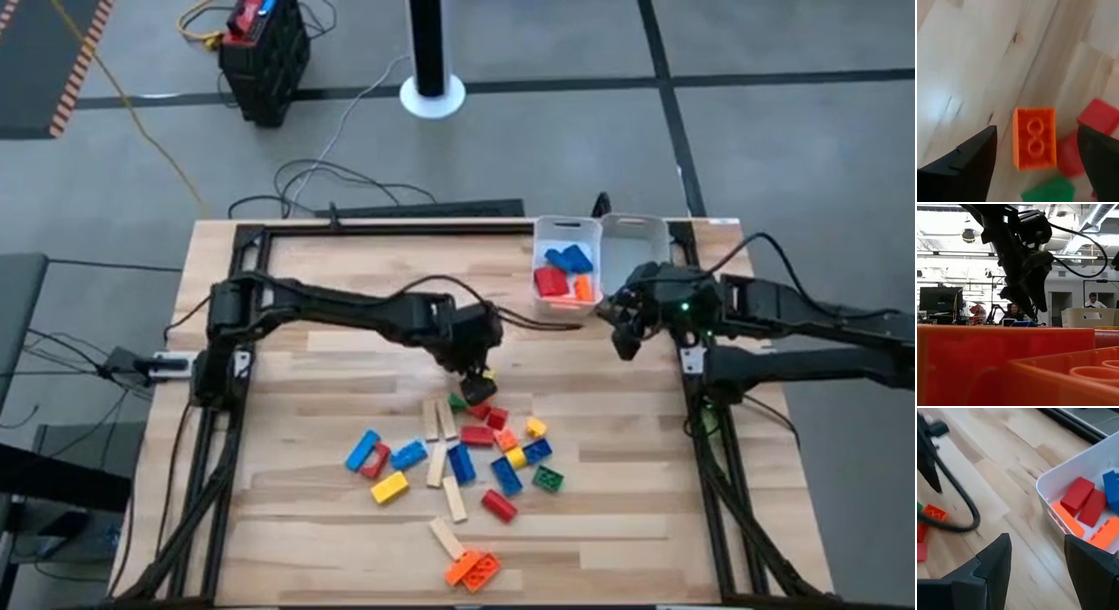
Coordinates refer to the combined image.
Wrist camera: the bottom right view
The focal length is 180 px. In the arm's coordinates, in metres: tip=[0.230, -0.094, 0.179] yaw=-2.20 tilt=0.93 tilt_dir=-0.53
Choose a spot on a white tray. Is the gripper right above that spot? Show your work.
White tray: at (1064, 470)
Spot straight below the gripper: (1047, 591)
Offset right in the picture ≈ 0.040 m
Offset up in the picture ≈ 0.160 m
Picture right, in the arm's axes = (cos(yaw), sin(yaw)) = (cos(-2.20), sin(-2.20)) = (-0.589, -0.808)
Picture up, in the arm's axes = (-sin(yaw), cos(yaw)) = (0.808, -0.589)
Move = offset right × picture right + offset up × picture up = 0.040 × (-0.589, -0.808) + 0.160 × (0.808, -0.589) = (0.106, -0.127) m
Goal = tip + move = (0.230, -0.094) + (0.106, -0.127) = (0.336, -0.221) m
Distance to move = √(0.106² + (-0.127)²) = 0.165 m
Lined up (within 0.02 m)? 0.165 ≥ 0.02, so no
